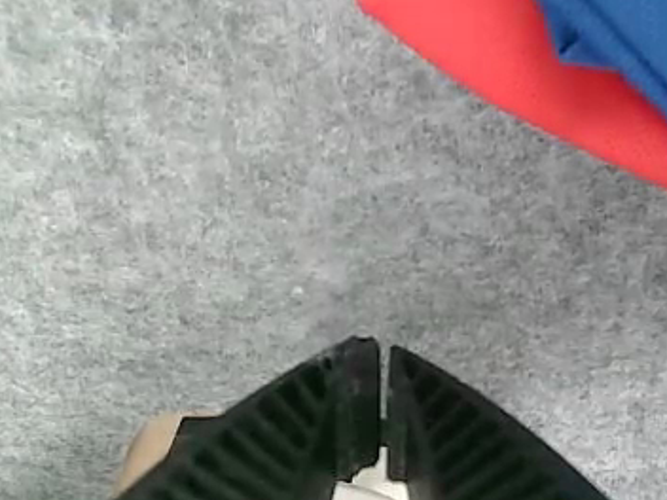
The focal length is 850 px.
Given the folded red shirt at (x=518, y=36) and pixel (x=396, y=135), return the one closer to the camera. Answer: Pretty sure it's the folded red shirt at (x=518, y=36).
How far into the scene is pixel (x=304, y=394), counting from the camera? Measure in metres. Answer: About 0.121 m from the camera.
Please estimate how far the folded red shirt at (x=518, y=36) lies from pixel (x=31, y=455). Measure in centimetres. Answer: It's about 20.5 cm.
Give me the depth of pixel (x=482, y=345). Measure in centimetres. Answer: Close to 21.9 cm.
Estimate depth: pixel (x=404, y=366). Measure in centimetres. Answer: 13.0 cm, roughly.
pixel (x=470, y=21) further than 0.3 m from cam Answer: no
